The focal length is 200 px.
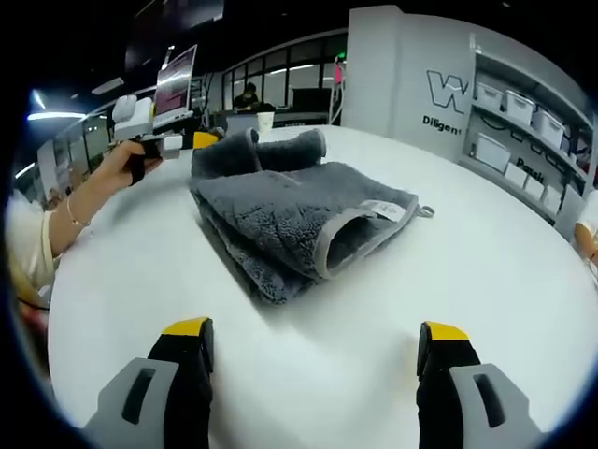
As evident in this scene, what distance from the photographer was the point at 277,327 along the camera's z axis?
0.124m

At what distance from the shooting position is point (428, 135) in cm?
189.9

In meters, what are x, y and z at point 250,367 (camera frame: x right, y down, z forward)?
(-0.036, 0.083, 0.099)

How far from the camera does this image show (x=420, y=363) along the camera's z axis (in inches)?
2.97

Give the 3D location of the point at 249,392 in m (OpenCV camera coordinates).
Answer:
(-0.036, 0.094, 0.085)

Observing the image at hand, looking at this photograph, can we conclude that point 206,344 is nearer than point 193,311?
Yes

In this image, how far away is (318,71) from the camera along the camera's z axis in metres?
2.851

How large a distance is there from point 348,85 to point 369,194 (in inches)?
107.16

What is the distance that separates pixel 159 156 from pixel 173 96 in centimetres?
46.2

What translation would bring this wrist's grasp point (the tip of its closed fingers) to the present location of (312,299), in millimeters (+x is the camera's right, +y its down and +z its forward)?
(-9, -5, 17)

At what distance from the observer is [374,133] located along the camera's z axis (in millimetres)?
2290

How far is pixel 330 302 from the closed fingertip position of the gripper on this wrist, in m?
0.017

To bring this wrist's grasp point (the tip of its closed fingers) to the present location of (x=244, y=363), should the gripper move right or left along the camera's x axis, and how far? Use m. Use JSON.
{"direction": "left", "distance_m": 0.052}

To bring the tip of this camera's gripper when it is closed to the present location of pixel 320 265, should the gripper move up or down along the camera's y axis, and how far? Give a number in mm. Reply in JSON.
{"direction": "up", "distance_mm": 39}

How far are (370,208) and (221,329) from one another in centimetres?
18.7

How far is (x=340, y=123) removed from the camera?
2489 millimetres

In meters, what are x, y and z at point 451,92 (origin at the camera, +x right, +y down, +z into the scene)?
(1.648, -1.641, 1.389)

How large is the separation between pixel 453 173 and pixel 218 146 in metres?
0.660

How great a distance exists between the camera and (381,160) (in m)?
0.473

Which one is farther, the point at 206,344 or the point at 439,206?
the point at 439,206

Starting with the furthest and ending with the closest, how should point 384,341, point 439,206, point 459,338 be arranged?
point 439,206 → point 384,341 → point 459,338

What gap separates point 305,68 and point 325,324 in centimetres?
443.0

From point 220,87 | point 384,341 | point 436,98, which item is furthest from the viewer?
point 220,87

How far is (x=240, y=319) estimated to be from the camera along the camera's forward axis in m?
0.126

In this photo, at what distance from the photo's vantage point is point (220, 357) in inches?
3.96

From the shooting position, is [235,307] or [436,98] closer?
[235,307]

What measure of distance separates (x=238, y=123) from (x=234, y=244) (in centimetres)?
284.6
